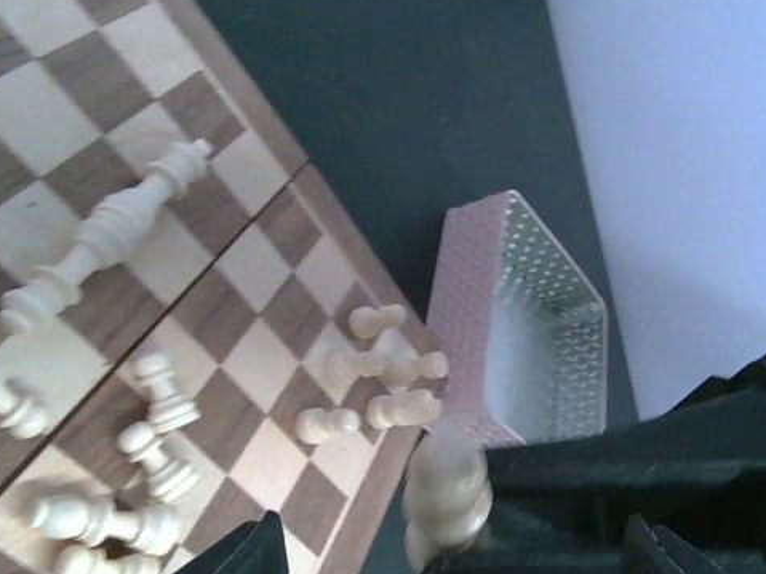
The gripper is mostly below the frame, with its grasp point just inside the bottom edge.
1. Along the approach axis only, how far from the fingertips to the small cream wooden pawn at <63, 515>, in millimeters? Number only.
66
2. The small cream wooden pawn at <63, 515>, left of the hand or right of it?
left
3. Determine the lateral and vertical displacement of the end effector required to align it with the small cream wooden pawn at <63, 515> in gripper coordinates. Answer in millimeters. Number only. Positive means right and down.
[-114, 52]
